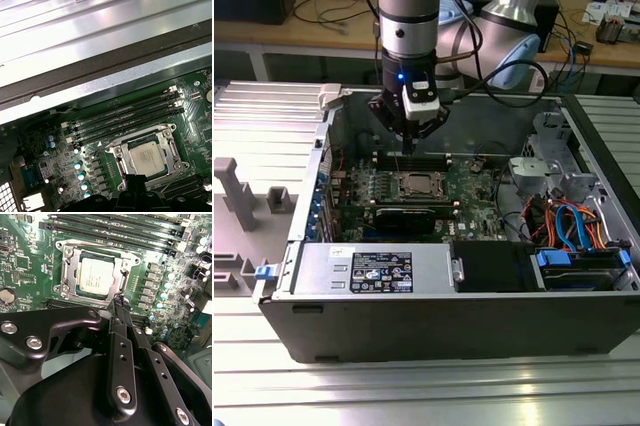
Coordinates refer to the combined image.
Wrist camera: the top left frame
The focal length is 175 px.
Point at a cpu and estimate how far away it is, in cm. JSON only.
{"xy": [148, 158], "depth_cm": 23.1}
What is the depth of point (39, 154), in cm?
23.8
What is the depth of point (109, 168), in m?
0.238
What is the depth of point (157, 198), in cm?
10.8
